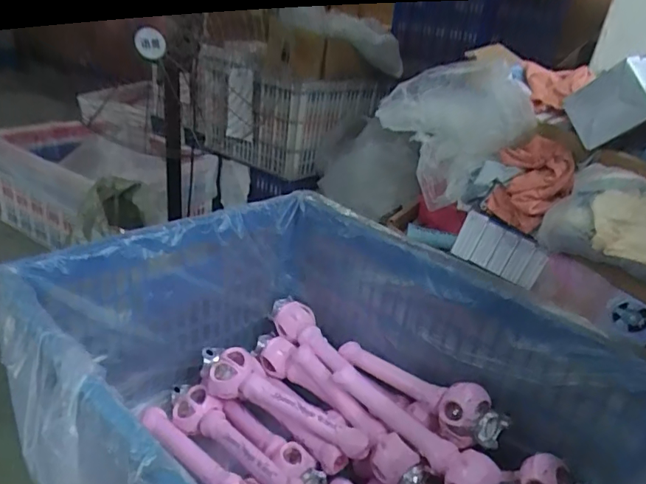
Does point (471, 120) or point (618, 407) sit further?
point (471, 120)

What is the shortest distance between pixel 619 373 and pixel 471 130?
0.445 metres

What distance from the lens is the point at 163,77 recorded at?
1018mm

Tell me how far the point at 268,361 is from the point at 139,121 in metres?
1.715

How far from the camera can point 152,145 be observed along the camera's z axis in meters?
2.358

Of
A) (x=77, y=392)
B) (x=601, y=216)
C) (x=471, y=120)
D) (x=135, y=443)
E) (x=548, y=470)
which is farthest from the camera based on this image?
(x=471, y=120)

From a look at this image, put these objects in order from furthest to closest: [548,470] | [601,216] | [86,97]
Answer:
[86,97] > [548,470] > [601,216]

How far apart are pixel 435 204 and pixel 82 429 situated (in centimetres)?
67.3

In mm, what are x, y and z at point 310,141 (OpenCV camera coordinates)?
(-49, -408, 2056)

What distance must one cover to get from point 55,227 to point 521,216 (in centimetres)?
180.9

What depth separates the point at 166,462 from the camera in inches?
18.61

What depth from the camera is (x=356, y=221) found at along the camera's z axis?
1.003 metres

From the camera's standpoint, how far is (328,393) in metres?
0.994

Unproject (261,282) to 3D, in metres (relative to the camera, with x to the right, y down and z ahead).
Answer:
(-0.130, 0.086, 1.068)

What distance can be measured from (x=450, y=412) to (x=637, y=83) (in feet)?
1.870

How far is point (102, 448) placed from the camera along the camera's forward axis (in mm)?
499

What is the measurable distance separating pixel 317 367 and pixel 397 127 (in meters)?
0.502

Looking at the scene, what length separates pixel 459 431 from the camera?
84.5 cm

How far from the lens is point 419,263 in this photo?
91.2 cm

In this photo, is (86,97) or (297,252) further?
(86,97)

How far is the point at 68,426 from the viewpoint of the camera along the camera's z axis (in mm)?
516

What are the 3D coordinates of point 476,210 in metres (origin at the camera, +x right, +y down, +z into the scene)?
(0.264, -0.054, 0.871)

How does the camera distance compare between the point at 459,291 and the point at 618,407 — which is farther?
the point at 459,291
